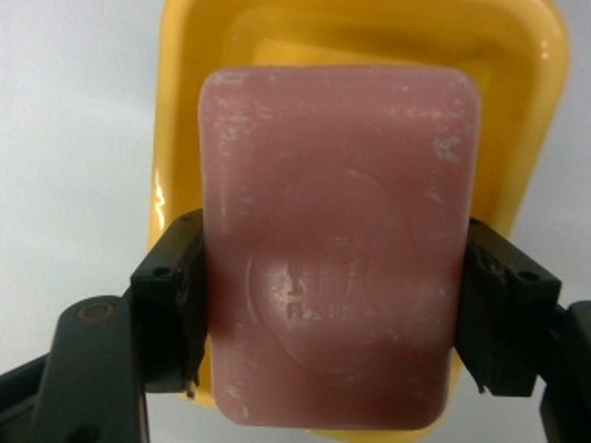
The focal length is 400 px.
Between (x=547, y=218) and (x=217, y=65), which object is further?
(x=547, y=218)

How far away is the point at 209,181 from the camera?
0.068 m

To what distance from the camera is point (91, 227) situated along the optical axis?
0.156 meters

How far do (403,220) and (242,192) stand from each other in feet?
0.089

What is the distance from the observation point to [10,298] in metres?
0.172

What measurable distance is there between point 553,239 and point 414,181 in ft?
0.311

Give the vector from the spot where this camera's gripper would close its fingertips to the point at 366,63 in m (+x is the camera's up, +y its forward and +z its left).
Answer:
(0.052, 0.004, -0.015)

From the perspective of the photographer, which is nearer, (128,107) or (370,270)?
(370,270)

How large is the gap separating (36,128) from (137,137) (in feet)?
0.134

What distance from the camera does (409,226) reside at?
0.222ft

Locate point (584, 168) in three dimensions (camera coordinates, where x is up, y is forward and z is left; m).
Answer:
(0.016, 0.126, -0.089)

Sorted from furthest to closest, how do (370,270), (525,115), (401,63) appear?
(401,63), (525,115), (370,270)

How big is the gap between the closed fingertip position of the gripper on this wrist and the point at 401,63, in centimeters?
5.7

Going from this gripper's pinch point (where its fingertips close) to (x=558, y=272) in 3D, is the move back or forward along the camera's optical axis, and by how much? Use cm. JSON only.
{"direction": "forward", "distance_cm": 2.4}

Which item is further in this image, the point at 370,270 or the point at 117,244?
the point at 117,244

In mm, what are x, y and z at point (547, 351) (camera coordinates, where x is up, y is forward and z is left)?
(-21, 65, -40)

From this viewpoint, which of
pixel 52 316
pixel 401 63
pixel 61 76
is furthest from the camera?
pixel 52 316

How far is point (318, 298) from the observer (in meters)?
0.071

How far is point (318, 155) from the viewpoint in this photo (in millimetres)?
65

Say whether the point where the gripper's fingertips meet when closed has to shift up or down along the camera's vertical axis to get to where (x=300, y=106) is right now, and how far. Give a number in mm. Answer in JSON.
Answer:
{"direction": "up", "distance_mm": 25}

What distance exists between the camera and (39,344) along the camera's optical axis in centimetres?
17.8

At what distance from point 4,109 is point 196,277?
127 millimetres

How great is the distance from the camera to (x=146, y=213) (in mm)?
151

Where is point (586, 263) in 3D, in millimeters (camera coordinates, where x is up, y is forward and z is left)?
(-14, 135, -96)

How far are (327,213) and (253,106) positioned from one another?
0.069ft

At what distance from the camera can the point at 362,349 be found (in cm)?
7.4

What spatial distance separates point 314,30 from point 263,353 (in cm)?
8.7
